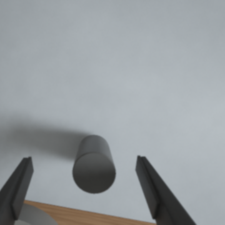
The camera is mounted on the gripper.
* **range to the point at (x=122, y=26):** 17.4 cm
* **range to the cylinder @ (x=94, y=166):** 12.8 cm
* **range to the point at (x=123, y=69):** 17.8 cm
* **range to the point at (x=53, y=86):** 17.2 cm
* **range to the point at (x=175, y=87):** 18.5 cm
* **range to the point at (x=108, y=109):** 18.0 cm
